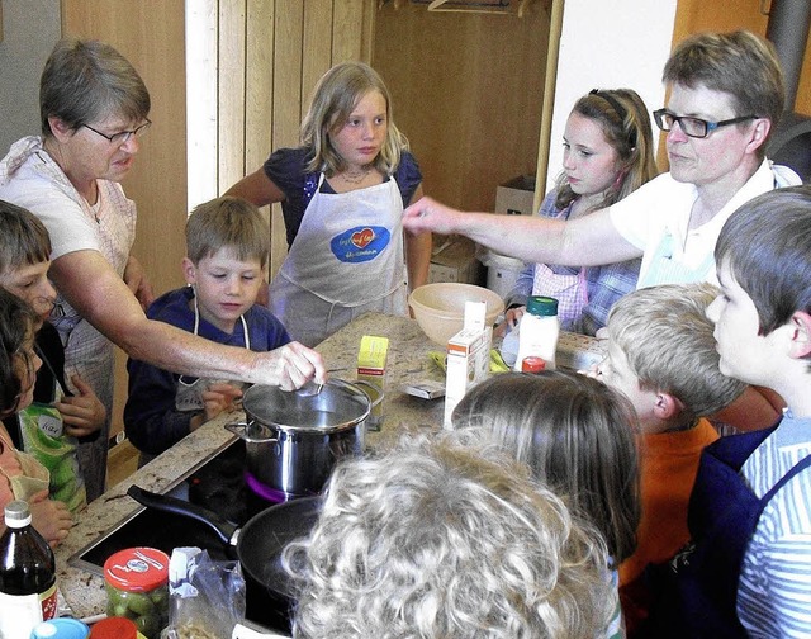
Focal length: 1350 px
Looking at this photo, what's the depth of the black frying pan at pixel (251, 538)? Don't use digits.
One hundred ninety-one centimetres

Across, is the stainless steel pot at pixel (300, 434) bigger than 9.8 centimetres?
Yes

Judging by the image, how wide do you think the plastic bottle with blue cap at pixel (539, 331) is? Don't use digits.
Seven centimetres

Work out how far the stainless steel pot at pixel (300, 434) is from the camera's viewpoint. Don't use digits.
Two hundred three centimetres

